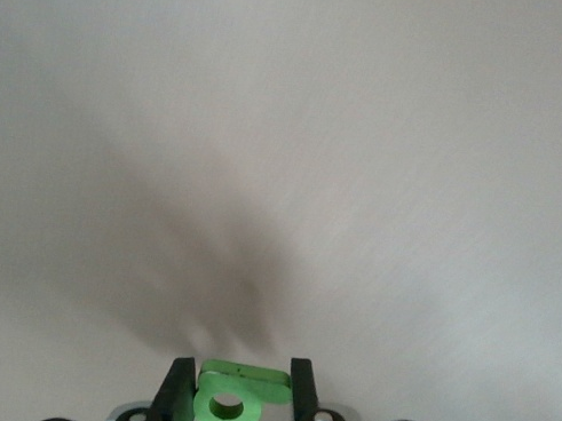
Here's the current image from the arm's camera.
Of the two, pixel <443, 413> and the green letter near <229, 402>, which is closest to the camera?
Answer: the green letter near <229, 402>
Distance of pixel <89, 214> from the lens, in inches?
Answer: 6.6 in
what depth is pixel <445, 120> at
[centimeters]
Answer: 16.9 cm
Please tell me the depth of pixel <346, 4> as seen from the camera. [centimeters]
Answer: 16.0 cm
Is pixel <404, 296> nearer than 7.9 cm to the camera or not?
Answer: no
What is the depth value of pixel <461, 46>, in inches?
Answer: 6.5 in
